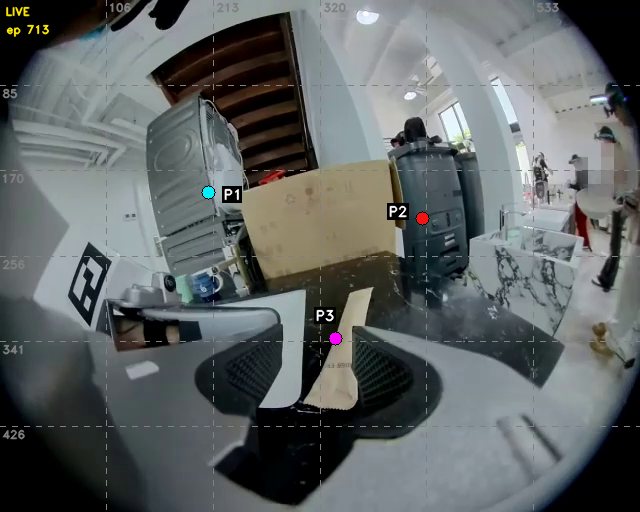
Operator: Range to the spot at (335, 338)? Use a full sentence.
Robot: Looking through the camera, the spot at (335, 338) is about 7.7 inches away.
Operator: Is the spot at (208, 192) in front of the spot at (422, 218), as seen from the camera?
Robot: yes
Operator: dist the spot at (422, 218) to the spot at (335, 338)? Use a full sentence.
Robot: As the crow flies, the spot at (422, 218) to the spot at (335, 338) is 34.7 inches.
